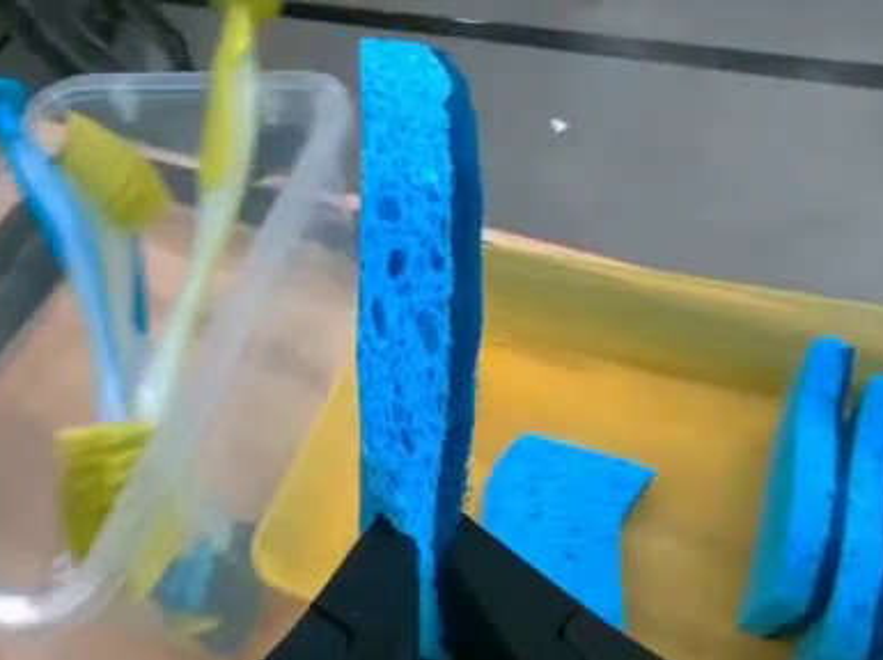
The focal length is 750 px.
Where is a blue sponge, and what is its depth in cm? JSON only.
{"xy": [563, 491], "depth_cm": 33.4}
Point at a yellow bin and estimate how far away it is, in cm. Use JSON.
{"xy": [638, 358], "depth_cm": 37.1}
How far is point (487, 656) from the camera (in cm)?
7.1
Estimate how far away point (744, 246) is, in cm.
137.5
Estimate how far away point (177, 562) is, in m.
0.29
